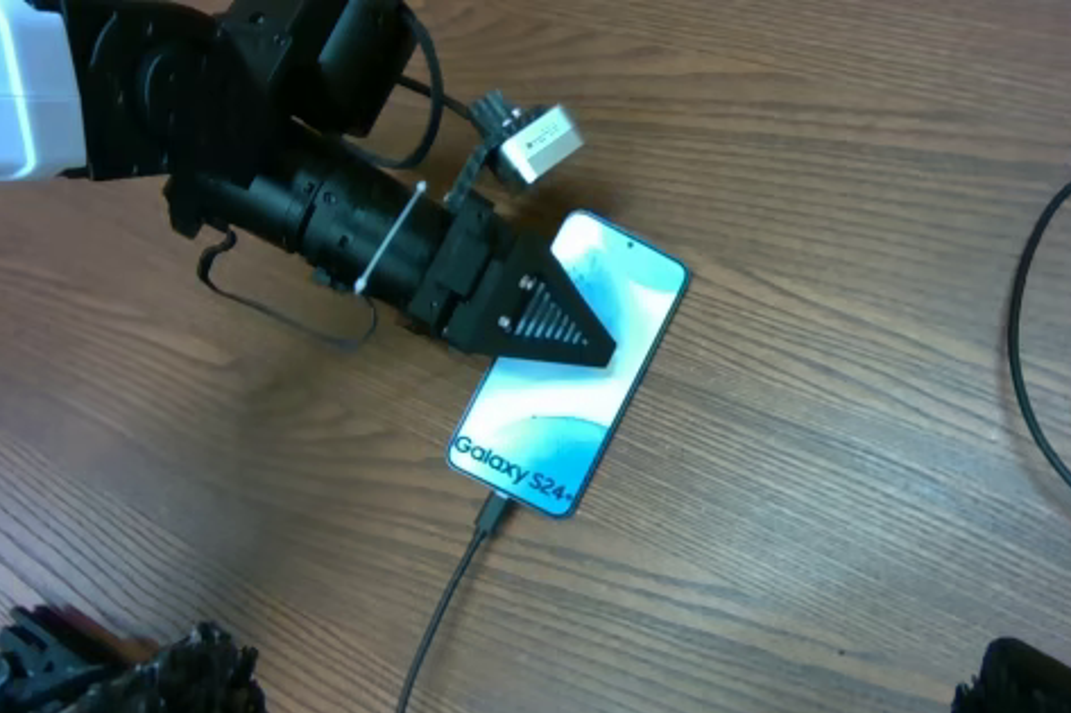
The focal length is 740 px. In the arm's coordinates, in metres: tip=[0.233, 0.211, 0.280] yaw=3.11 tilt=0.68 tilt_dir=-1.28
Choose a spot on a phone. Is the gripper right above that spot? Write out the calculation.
Phone: at (546, 408)
Going straight down, the gripper lands at: (765, 592)
Offset right in the image ~ -0.117 m
Offset up in the image ~ 0.098 m
Image right, in the arm's axes = (cos(yaw), sin(yaw)) = (cos(3.11), sin(3.11)) = (-1.000, 0.032)
Image up, in the arm's axes = (-sin(yaw), cos(yaw)) = (-0.032, -1.000)
Move = offset right * image right + offset up * image up = -0.117 * (-1.000, 0.032) + 0.098 * (-0.032, -1.000) = (0.114, -0.102) m
New position = tip + move = (0.233, 0.211) + (0.114, -0.102) = (0.347, 0.109) m
Length of the move = sqrt(0.114**2 + (-0.102)**2) = 0.153 m
Lined up (within 0.02 m)? 0.153 >= 0.02, so no
